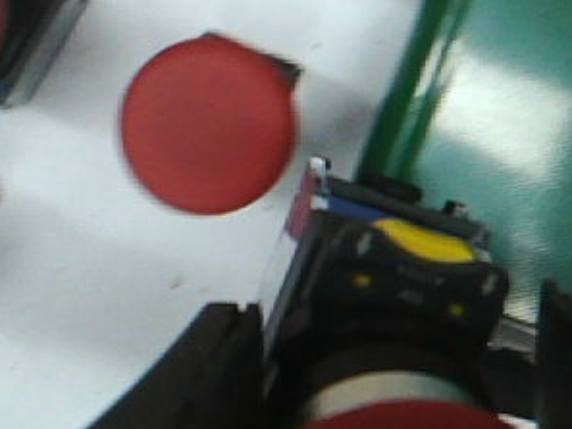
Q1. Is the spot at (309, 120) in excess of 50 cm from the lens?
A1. no

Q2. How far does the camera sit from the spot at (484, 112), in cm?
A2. I'd estimate 20.8 cm.

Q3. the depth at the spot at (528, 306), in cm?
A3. Depth: 21.4 cm.

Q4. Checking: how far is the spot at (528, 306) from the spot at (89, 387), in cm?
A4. That's roughly 14.2 cm.

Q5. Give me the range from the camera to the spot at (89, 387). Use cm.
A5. Roughly 29.5 cm from the viewpoint.

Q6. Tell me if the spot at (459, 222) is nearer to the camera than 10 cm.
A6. no

